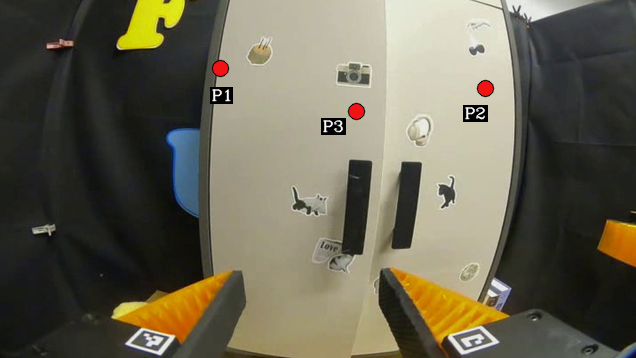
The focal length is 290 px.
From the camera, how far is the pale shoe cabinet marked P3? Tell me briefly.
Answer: 403 mm from the camera.
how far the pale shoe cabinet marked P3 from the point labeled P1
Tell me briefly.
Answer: Roughly 225 mm.
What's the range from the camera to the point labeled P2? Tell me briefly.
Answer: Approximately 394 mm.
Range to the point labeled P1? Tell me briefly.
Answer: I'd estimate 393 mm.
